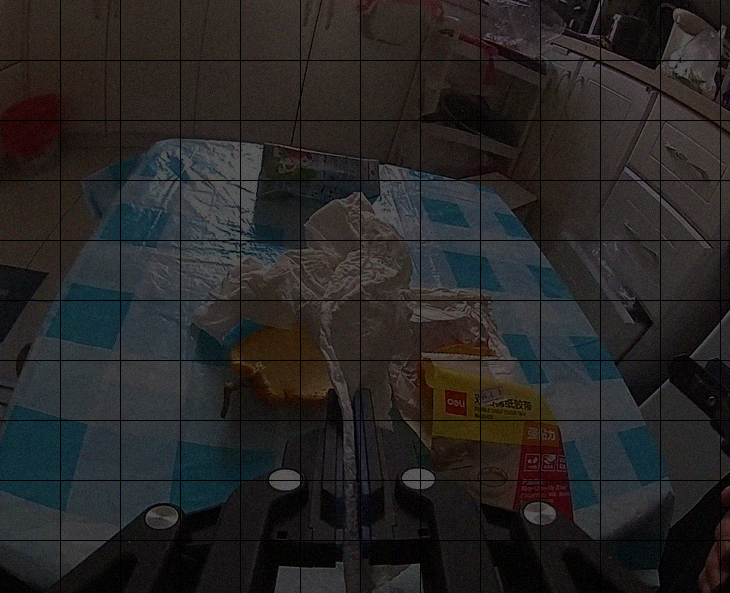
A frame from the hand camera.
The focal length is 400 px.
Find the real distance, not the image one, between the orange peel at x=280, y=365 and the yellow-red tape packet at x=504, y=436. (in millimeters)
The distance of the orange peel at x=280, y=365 from the yellow-red tape packet at x=504, y=436 is about 139 mm.
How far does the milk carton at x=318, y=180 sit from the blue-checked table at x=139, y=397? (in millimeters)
The estimated distance from the milk carton at x=318, y=180 to the blue-checked table at x=139, y=397 is 268 mm.
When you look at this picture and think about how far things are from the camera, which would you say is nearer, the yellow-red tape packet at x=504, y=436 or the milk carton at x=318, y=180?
Of the yellow-red tape packet at x=504, y=436 and the milk carton at x=318, y=180, the camera is closer to the yellow-red tape packet.
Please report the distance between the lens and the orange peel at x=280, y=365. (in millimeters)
From where the picture was taken, the orange peel at x=280, y=365 is about 231 mm away.
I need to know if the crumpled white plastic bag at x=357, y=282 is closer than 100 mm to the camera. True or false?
false
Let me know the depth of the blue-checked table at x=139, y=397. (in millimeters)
Relative to the camera, the blue-checked table at x=139, y=397 sits at a depth of 201 mm.
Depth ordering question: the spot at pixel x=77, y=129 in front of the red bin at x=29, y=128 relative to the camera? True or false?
false
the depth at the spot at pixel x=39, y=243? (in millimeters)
The spot at pixel x=39, y=243 appears at a camera distance of 799 mm.
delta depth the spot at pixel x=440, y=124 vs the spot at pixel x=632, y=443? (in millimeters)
The difference in camera distance, the spot at pixel x=440, y=124 minus the spot at pixel x=632, y=443, is 859 mm.
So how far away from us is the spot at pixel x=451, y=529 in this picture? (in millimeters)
The spot at pixel x=451, y=529 has a depth from the camera of 61 mm.
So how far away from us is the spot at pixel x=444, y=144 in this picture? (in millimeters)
The distance between the lens and the spot at pixel x=444, y=144 is 1183 mm.
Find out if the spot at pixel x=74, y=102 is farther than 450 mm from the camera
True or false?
true
